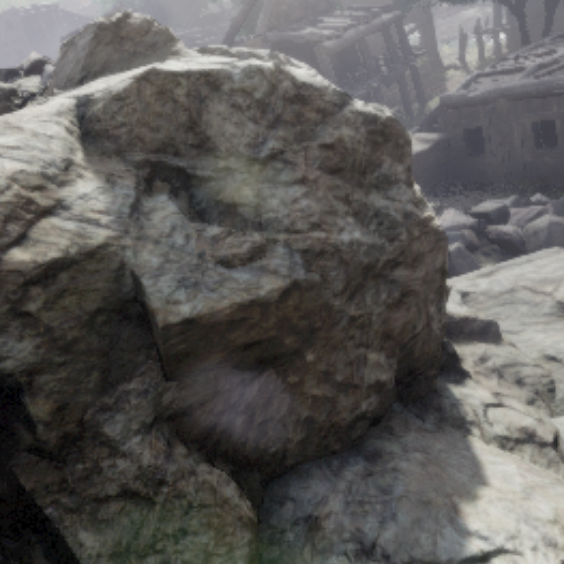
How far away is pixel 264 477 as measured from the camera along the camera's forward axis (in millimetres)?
5577

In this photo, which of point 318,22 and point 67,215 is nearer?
point 67,215

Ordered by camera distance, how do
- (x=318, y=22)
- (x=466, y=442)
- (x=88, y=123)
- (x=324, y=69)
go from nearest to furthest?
(x=88, y=123), (x=466, y=442), (x=324, y=69), (x=318, y=22)

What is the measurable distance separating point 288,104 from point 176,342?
101 inches

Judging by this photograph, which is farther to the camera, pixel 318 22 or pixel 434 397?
pixel 318 22

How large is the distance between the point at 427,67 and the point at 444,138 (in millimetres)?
26474

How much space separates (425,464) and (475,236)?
10.7m

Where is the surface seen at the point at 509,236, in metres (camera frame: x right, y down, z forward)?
(4.85, -0.98, 15.09)

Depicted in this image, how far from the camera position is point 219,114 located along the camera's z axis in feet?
18.9

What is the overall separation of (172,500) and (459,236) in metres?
12.2

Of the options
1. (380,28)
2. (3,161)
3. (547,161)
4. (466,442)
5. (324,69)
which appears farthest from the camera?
(380,28)

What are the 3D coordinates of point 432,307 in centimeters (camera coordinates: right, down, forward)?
(150, 26, 702)

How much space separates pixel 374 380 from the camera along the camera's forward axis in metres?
6.25

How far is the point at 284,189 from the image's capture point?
18.6ft

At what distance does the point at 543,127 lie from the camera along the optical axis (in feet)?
75.3

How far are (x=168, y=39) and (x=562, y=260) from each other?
822cm

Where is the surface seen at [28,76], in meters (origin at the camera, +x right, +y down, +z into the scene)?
(-3.54, -2.88, 9.35)

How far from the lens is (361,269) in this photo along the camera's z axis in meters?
6.04

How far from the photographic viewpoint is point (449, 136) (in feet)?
74.7

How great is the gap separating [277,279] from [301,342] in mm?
710

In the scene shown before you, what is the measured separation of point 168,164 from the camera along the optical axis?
18.1ft

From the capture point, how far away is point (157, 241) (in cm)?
483

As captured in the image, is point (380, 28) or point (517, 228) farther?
point (380, 28)
